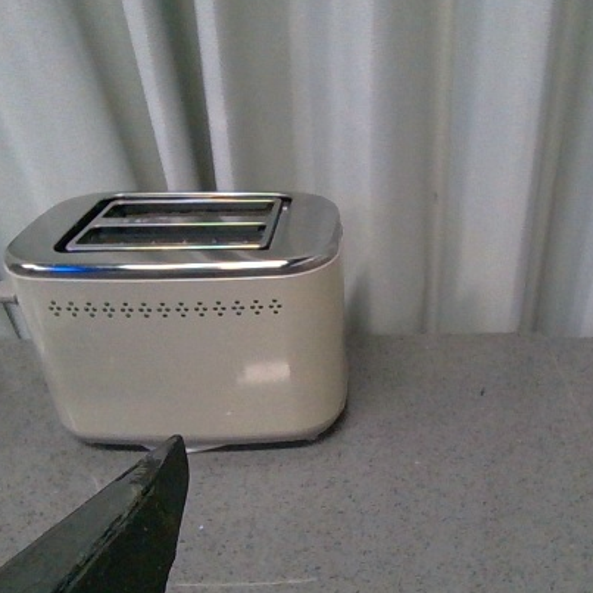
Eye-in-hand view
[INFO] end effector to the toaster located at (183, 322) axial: 11.6 in
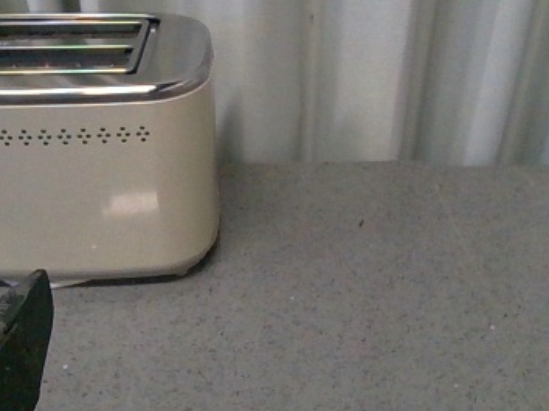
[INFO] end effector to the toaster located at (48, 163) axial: 11.6 in
